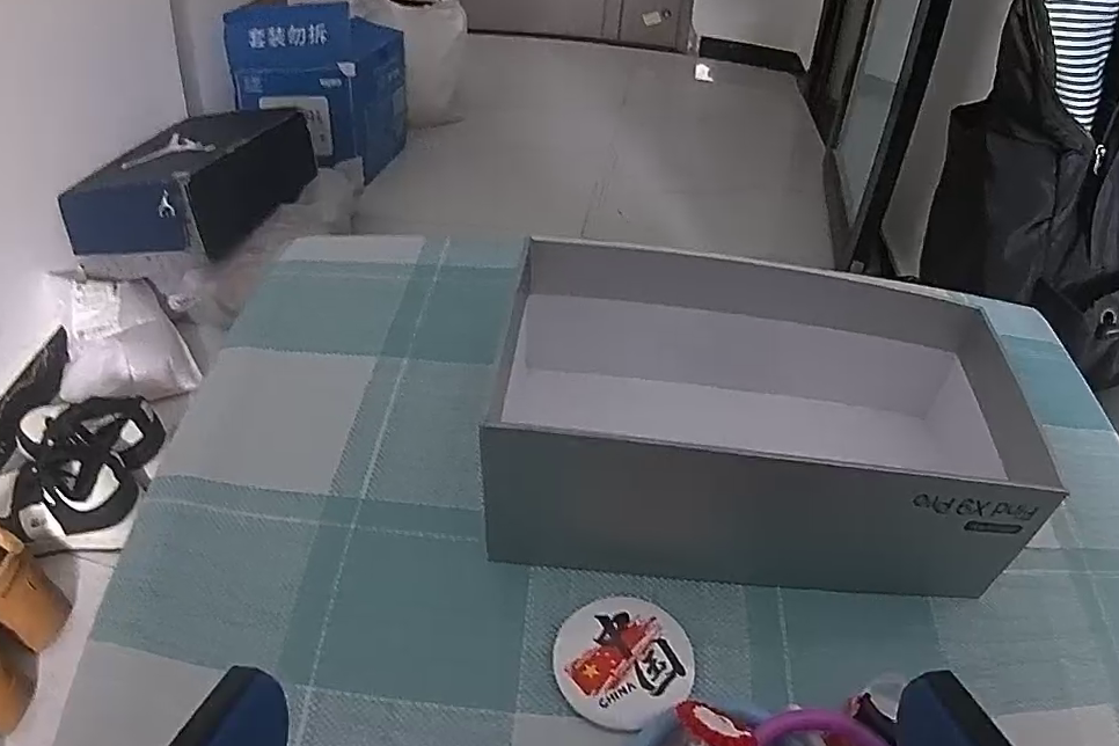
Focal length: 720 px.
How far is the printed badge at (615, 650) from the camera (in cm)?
21.8
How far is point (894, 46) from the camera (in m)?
0.98
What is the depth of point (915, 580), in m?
0.23
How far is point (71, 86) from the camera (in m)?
0.71
